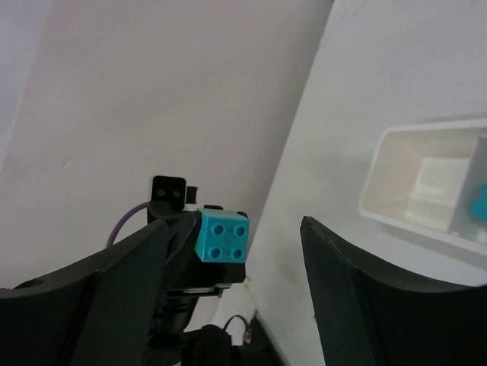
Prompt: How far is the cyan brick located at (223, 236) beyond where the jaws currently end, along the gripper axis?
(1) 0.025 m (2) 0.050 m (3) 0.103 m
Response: 1

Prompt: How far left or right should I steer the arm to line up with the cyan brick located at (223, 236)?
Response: left 0.009 m

